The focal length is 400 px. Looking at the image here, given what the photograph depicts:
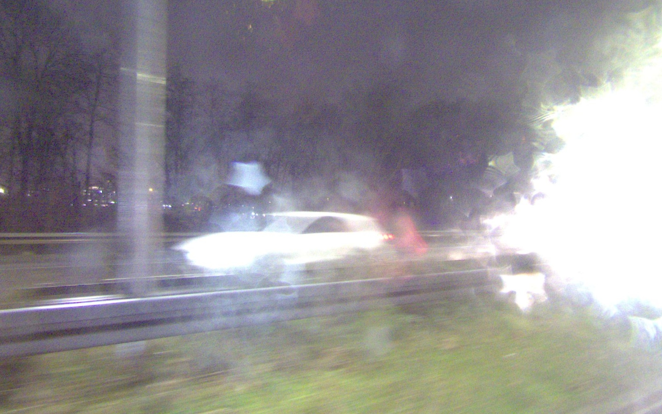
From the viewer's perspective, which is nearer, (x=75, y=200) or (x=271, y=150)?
(x=75, y=200)

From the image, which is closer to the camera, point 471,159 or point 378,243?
point 378,243

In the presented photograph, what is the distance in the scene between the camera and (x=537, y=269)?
583 centimetres

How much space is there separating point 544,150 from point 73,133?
3952cm

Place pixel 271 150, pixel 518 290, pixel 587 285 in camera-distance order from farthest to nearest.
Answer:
pixel 271 150, pixel 587 285, pixel 518 290

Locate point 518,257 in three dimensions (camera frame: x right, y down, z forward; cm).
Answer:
(266, 69, 577)

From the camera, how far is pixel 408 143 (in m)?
23.2

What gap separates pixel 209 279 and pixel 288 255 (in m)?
1.78

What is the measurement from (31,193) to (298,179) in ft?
101

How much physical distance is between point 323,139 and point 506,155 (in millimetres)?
20159

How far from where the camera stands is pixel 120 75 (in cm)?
272

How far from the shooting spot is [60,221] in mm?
14340

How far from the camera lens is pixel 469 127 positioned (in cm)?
3622

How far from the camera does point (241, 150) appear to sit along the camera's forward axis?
37.7 metres

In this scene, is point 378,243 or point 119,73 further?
point 378,243

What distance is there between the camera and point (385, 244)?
9.32 metres

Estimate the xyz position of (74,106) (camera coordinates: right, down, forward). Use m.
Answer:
(-21.79, -8.18, 33.49)

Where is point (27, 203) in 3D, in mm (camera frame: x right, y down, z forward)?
(-10907, -120, 14114)

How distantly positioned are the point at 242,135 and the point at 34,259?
26.2 meters

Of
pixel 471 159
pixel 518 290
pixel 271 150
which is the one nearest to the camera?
pixel 518 290

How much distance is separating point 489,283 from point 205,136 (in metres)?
36.9

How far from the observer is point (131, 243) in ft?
9.63

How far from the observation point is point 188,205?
17899 mm
